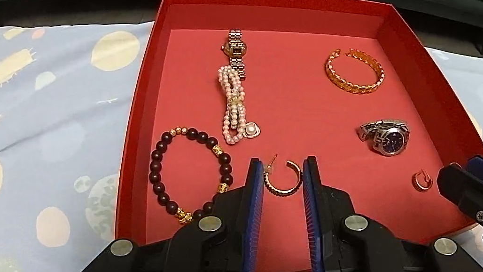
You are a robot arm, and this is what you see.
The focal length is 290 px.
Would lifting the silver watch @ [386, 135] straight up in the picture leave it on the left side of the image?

no

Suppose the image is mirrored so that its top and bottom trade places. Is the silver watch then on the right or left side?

right

